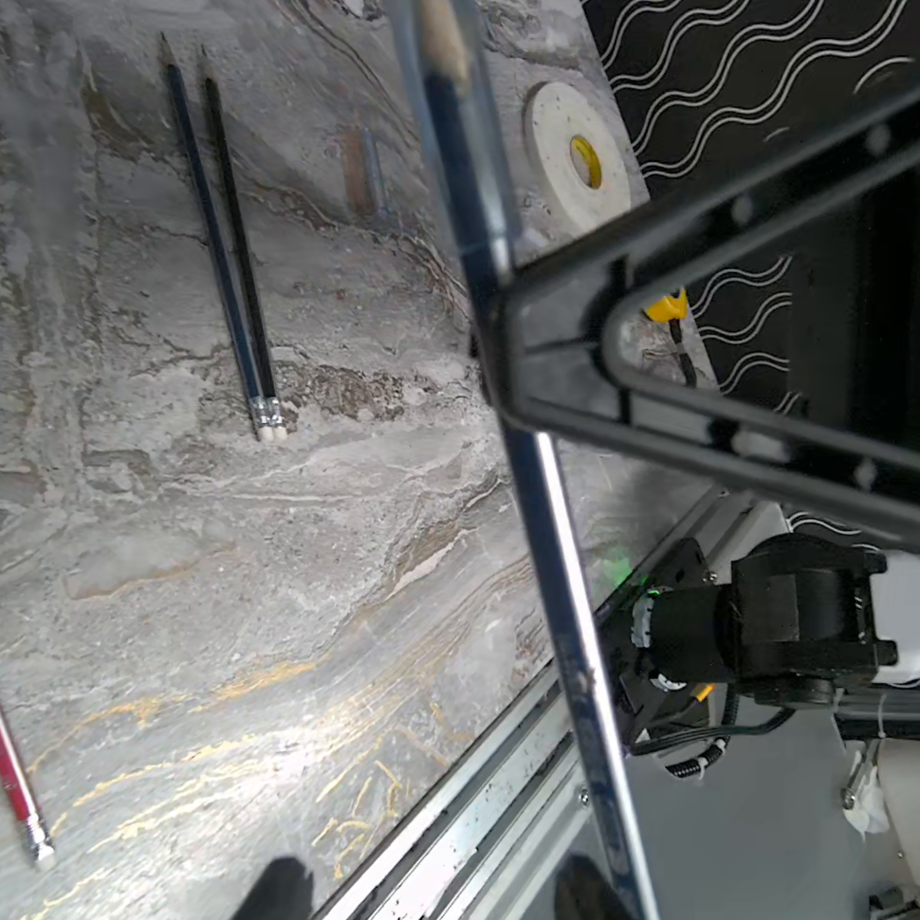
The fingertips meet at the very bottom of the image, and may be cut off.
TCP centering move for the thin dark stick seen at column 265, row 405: 8.0 centimetres left, 0.6 centimetres up
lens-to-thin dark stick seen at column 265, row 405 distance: 29.7 centimetres
